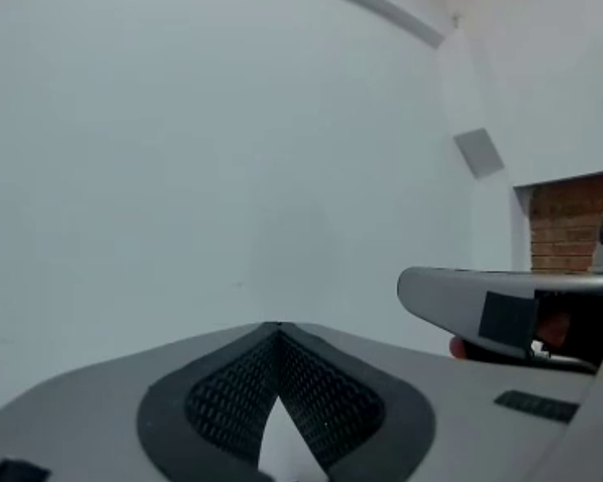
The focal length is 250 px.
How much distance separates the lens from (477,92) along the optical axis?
0.81 metres

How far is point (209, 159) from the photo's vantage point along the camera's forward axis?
0.49 meters

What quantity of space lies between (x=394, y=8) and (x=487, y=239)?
101.6 centimetres

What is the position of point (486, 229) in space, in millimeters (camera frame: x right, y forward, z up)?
(784, 941, 26)

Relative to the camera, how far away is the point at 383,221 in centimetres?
71.2

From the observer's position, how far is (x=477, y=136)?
823 millimetres

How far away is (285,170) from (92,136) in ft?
1.44

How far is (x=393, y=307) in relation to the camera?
0.74 m

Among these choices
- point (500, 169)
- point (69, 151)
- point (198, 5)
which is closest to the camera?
point (69, 151)

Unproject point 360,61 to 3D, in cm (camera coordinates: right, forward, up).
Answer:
(20.6, 66.9, 57.4)

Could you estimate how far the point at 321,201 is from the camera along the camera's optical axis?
61.5 cm

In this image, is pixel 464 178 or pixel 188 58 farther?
pixel 464 178

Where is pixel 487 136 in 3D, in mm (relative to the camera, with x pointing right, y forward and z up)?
(734, 795, 376)

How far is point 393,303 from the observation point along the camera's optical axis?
2.428 ft

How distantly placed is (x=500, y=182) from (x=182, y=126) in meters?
1.18

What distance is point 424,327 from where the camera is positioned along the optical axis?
81.4cm

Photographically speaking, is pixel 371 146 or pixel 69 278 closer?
pixel 69 278

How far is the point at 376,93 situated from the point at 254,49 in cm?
41.2

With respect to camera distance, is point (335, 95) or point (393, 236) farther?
point (393, 236)

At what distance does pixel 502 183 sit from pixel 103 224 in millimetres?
1341

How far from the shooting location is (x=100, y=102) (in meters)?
0.37

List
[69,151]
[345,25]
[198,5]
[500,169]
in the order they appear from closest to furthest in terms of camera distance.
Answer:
[69,151], [198,5], [345,25], [500,169]

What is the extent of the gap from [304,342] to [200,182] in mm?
469
